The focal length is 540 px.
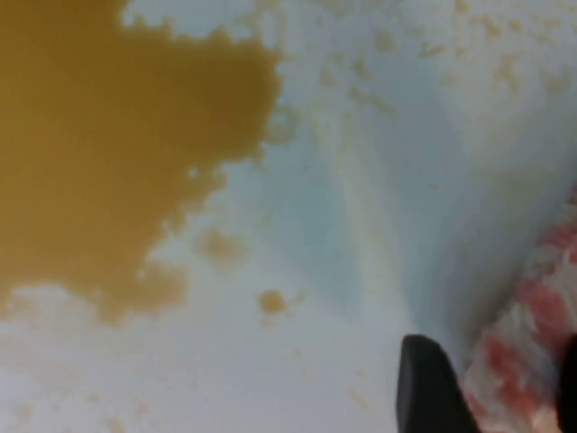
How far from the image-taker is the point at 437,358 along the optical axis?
0.099 m

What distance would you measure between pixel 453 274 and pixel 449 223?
0.042 feet

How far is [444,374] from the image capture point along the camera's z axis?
0.093m

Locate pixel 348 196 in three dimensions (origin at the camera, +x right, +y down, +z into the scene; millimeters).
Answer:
(16, -6, 129)

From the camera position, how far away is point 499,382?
126mm

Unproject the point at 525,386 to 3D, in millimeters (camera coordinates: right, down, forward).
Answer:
(54, 36, 122)

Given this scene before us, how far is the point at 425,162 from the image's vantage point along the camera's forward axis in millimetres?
128

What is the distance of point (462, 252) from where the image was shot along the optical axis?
0.132 m

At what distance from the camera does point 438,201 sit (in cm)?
13.0

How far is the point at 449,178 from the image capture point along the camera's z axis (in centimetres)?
12.9

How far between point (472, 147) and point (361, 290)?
0.140ft

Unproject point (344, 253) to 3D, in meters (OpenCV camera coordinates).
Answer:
(0.015, 0.008, 0.131)

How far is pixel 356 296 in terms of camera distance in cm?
13.3

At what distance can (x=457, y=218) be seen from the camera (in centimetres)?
13.1

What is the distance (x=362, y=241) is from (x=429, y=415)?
0.056 meters

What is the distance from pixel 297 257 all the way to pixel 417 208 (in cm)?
3.1
